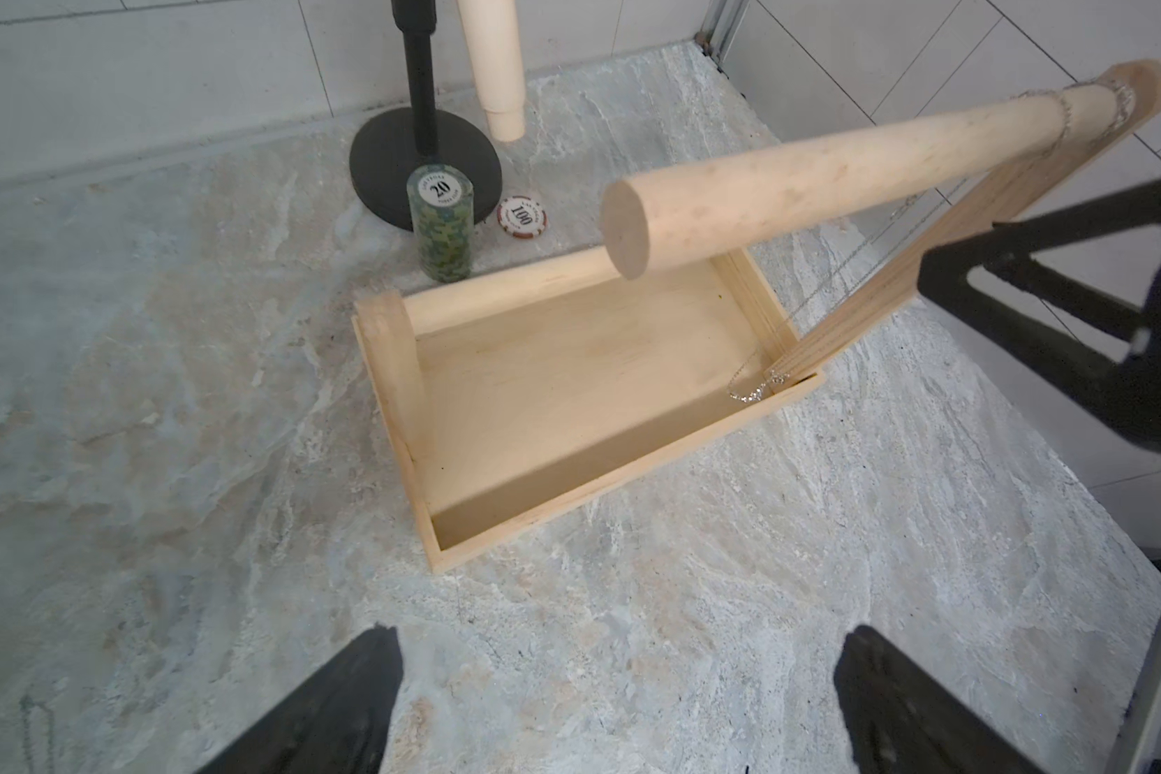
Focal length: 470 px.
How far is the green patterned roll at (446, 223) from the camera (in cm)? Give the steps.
Real span ~ 3.6 cm
Edge pixels: (412, 223), (472, 223)
Span in the image = 472 - 412 = 60 px
Depth = focal length * real span / span in the image = 470 * 3.6 / 60 = 28.2 cm
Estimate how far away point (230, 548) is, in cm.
24.7
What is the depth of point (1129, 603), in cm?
40.0
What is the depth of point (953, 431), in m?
0.42
